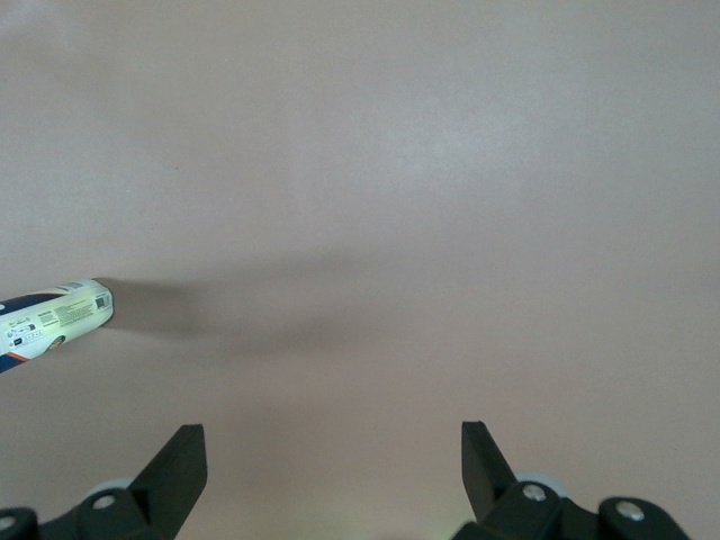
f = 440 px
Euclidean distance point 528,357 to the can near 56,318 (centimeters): 62
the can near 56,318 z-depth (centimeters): 51
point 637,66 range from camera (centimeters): 55
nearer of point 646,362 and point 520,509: point 520,509
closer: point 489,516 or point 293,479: point 489,516
